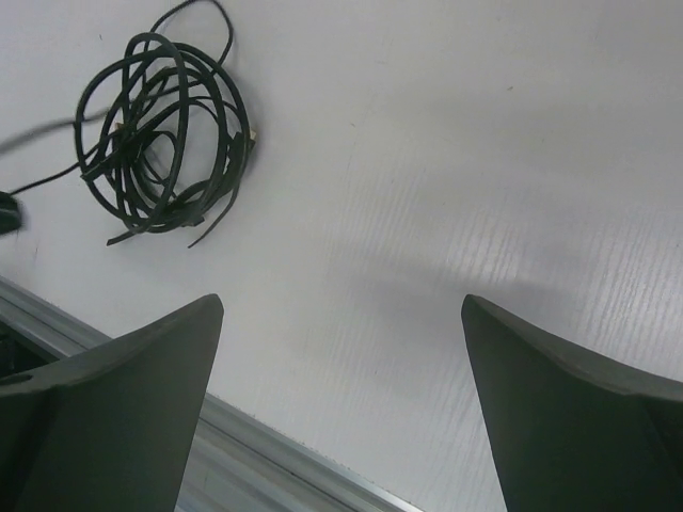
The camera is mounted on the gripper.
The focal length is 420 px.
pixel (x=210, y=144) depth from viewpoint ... 331 millimeters.
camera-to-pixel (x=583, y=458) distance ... 76 millimeters.
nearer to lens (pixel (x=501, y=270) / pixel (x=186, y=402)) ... Pixel (x=186, y=402).
